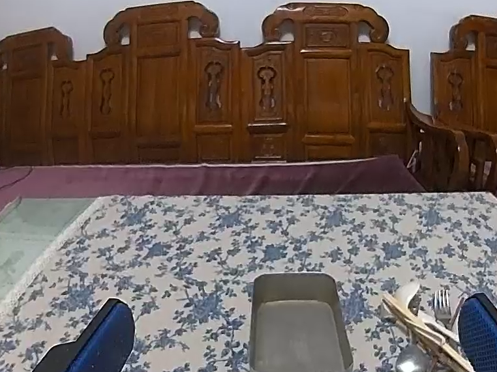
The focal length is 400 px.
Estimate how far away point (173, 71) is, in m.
1.584
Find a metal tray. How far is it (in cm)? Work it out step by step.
Location: (298, 336)
Endpoints: (250, 338), (347, 338)
Span in the image = 347 - 250 = 97 px
True span ~ 13.6 cm
Distance = focal length * true span / span in the image = 400 * 13.6 / 97 = 56.1 cm
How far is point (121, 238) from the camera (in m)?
0.802
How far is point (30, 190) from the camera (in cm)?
131.1
